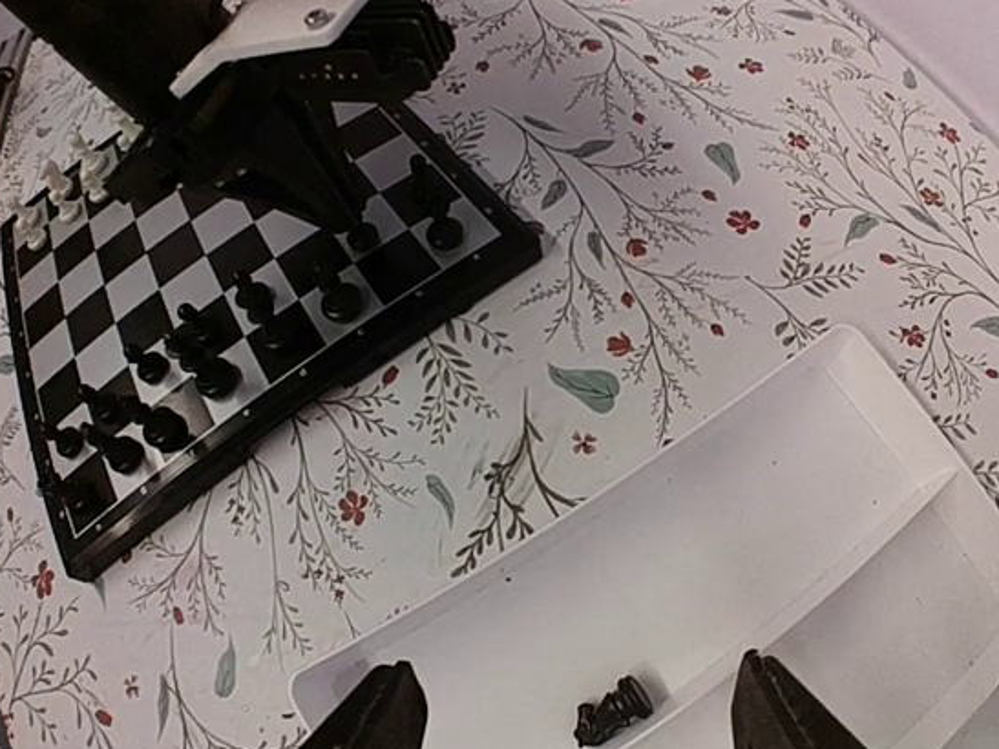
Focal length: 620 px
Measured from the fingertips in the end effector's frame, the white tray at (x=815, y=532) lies 0.104 m to the right, 0.076 m down and 0.128 m forward.
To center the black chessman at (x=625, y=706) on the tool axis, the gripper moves 0.021 m to the right and 0.111 m down.
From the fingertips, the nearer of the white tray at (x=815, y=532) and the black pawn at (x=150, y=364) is the white tray.
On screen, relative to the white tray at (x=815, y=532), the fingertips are lower.
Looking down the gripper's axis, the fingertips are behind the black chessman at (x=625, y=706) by 0.073 m.
